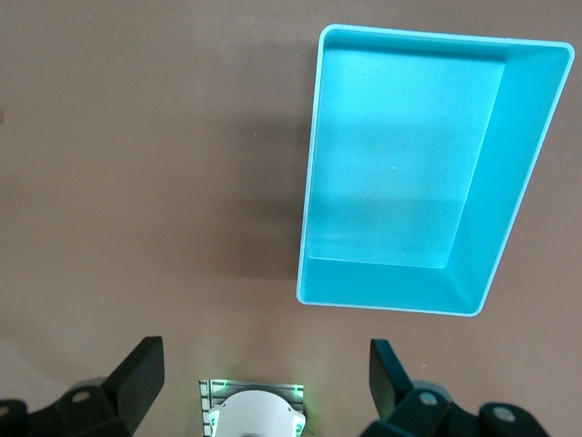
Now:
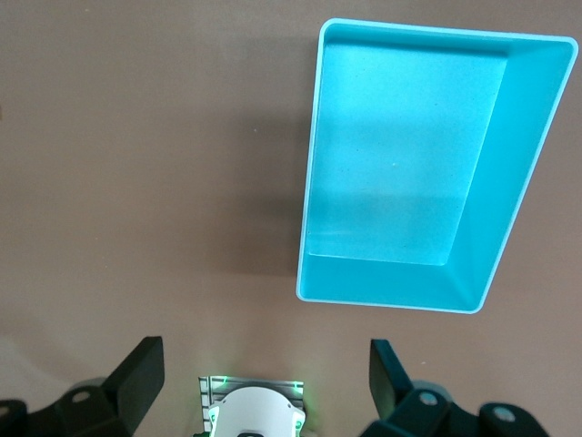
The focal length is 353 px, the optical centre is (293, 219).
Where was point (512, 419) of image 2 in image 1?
on the gripper
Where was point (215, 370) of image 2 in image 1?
[215, 374]
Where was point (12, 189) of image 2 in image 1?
[13, 193]
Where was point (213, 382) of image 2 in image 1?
[213, 386]
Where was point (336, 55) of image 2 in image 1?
[335, 59]
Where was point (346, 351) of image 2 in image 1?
[347, 354]
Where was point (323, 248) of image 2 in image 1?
[323, 252]
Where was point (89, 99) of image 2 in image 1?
[90, 104]
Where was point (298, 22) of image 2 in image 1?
[298, 27]
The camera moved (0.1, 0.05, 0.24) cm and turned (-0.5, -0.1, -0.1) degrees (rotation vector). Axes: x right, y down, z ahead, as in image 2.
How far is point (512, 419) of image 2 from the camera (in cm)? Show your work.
Match in image 1: it moves with the camera, so can't triangulate
Depth by eye ≈ 9.3 cm
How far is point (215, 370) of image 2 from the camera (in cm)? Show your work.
Match in image 1: (215, 374)
Lens distortion: small
With the camera's turn undone = (215, 374) rotated by (0.5, 0.1, 0.1) degrees = (216, 370)
Parallax in x = 216 - 215 = 1 px, too small to triangulate
Depth by eye ≈ 64.8 cm
